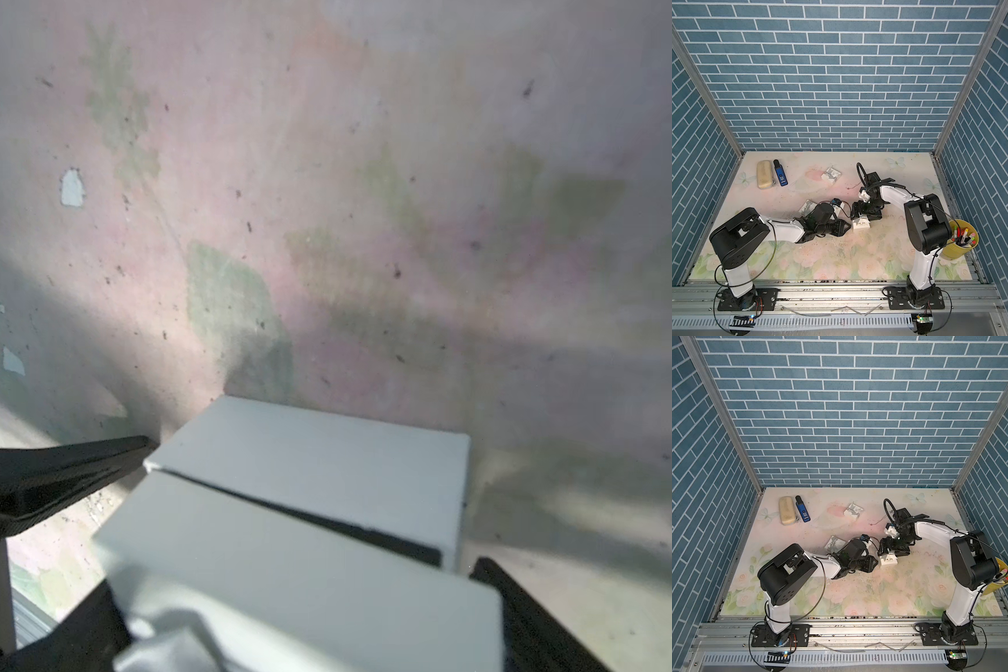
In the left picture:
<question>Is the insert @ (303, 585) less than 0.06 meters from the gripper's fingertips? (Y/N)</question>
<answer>Y</answer>
